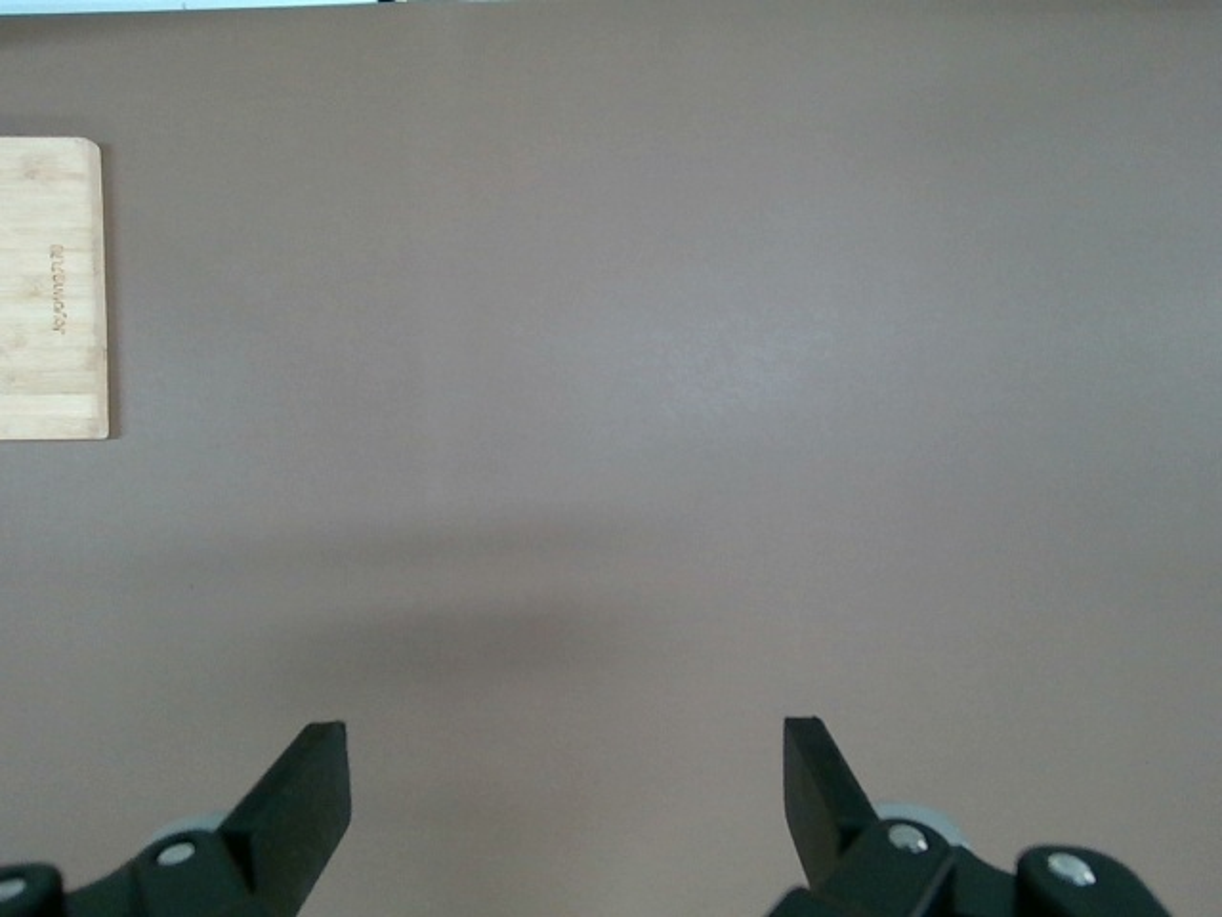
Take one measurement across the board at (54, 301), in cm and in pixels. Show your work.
True size ≈ 23.7 cm
Opposite edges: (54, 138), (54, 438)
Size in the image = 438 - 138 = 300 px
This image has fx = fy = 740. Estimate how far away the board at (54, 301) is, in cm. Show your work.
Distance = focal length · true size / size in the image = 740 · 23.7 / 300 = 58.5 cm
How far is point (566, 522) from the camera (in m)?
0.609
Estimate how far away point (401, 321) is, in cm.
60.2
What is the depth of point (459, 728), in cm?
61.6
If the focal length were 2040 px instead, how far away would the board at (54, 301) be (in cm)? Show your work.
Distance = focal length · true size / size in the image = 2040 · 23.7 / 300 = 161.2 cm
